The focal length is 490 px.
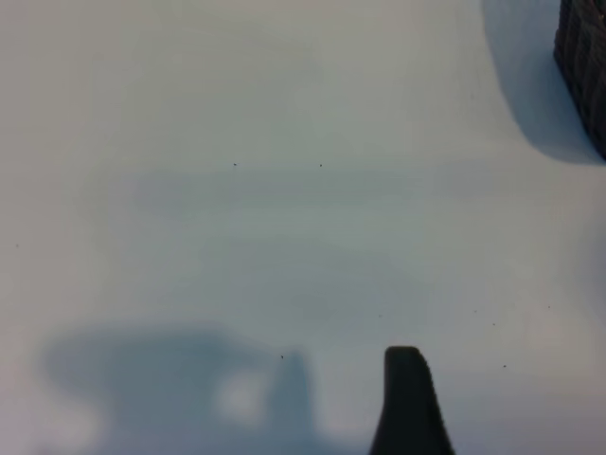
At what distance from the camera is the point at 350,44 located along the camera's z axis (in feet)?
1.492

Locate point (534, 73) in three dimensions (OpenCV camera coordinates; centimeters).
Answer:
(20.3, -12.7, 44.3)

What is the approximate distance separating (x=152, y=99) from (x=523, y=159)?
309mm

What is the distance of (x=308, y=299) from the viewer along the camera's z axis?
0.332m

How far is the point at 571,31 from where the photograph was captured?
0.418 metres

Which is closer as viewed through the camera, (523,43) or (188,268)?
(188,268)

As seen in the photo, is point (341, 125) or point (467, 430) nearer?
point (467, 430)

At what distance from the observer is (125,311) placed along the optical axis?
1.062ft

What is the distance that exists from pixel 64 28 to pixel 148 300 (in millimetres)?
285

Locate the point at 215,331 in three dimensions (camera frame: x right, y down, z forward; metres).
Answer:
(-0.061, 0.076, 0.319)

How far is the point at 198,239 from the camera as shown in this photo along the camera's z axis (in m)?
0.351

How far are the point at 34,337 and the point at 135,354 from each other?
66 mm

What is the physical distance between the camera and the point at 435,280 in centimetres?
34.1

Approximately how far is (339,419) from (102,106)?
0.307 metres

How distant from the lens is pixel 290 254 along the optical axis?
1.139 feet

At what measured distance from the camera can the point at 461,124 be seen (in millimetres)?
412

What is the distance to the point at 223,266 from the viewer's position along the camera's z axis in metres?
0.341

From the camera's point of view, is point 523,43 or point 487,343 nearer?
point 487,343

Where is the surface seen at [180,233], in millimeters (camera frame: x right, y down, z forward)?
(-93, 13, 353)

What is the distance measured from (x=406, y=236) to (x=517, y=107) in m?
0.166

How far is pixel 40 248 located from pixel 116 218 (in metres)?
0.054
